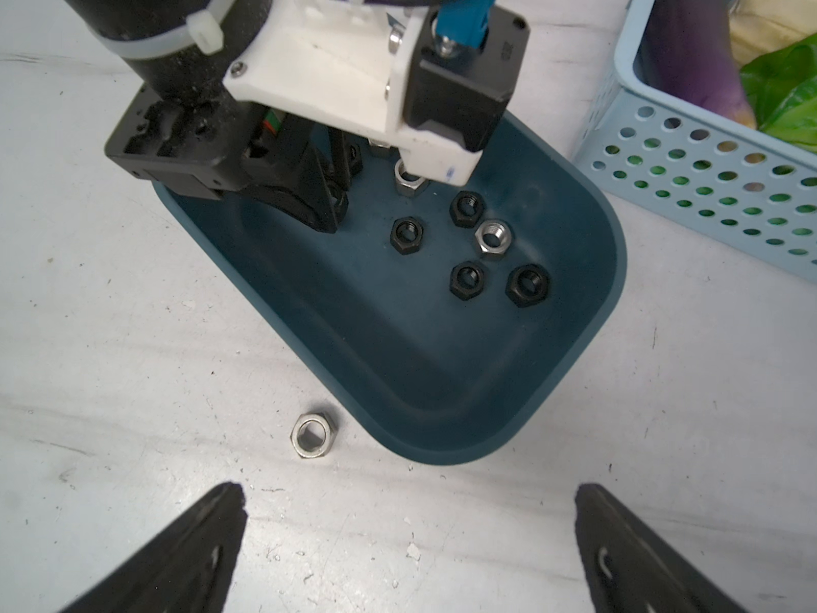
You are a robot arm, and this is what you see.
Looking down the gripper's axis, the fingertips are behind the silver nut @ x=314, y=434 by 9.4 cm.
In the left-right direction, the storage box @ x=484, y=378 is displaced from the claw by 4.6 cm right.
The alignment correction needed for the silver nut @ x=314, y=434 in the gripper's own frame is 6.0 cm left and 7.2 cm down.
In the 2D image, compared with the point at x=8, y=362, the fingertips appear lower.
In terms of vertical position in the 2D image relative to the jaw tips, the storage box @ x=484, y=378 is further up.
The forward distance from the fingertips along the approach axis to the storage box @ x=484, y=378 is 11.7 cm.
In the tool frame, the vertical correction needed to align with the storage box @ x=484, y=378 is 4.9 cm down.
